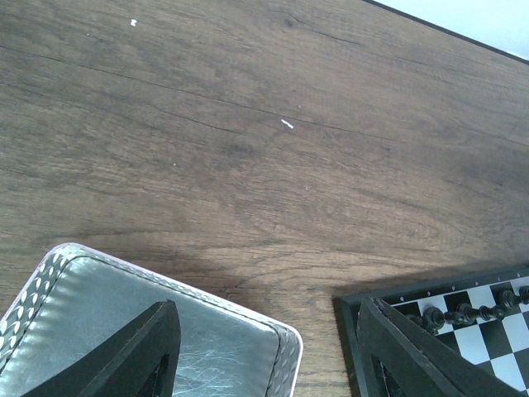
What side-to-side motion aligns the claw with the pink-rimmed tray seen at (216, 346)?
3.9 cm left
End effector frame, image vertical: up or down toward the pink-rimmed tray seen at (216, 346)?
down
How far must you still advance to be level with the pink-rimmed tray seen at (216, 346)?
10.2 cm
